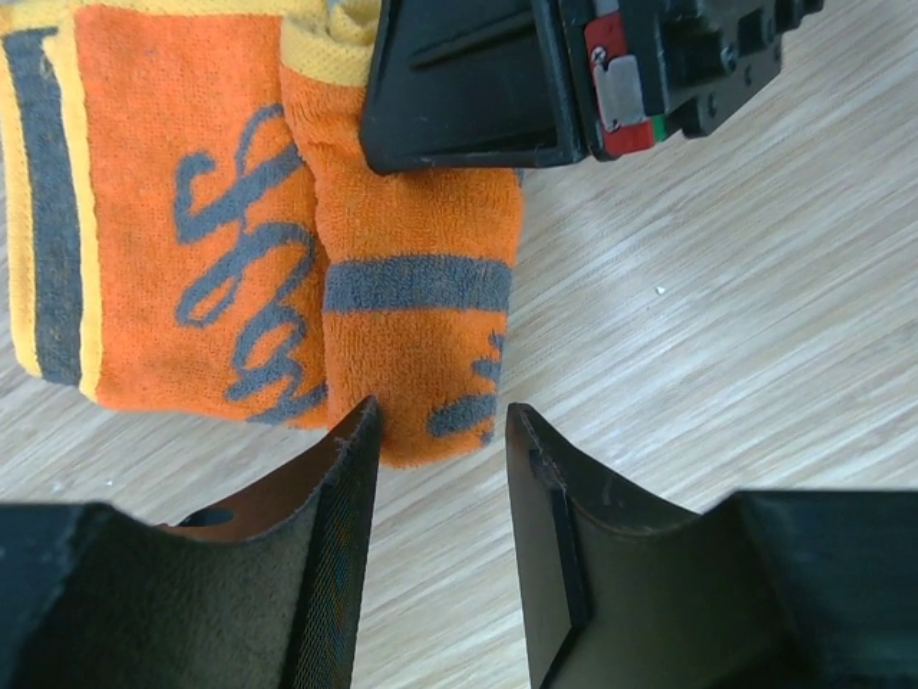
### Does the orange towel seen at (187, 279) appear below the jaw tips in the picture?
No.

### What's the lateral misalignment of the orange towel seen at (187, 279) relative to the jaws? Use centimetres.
Roughly 8.1 centimetres left.

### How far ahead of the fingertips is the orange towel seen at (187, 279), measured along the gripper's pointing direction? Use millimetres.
That'd be 47 millimetres.

